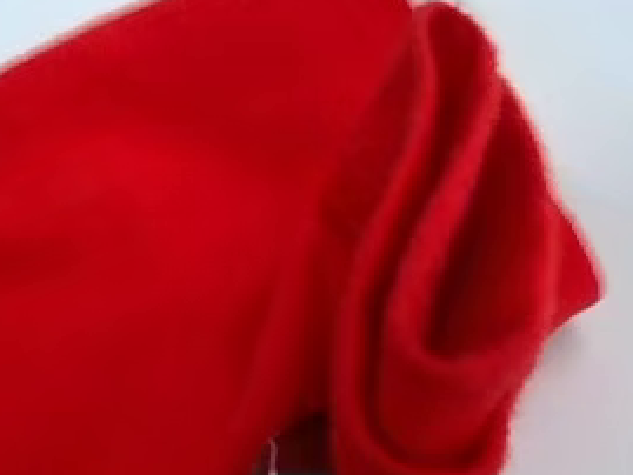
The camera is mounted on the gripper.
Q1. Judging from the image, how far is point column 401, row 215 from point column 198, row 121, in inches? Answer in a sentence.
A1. I get 2.3 in.

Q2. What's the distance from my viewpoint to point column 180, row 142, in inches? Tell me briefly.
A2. Around 5.2 in.

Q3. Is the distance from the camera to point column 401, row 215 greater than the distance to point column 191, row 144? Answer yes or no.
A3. no

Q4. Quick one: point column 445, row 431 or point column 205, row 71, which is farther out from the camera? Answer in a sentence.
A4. Point column 205, row 71 is further.

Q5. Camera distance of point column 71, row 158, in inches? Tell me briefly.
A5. About 5.4 in from the camera.

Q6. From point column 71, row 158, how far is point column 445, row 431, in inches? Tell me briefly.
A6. ~3.4 in

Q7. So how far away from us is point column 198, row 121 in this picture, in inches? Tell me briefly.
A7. Roughly 5.3 in from the viewpoint.

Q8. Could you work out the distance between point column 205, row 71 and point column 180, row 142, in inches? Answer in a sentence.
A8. My estimate is 0.4 in.

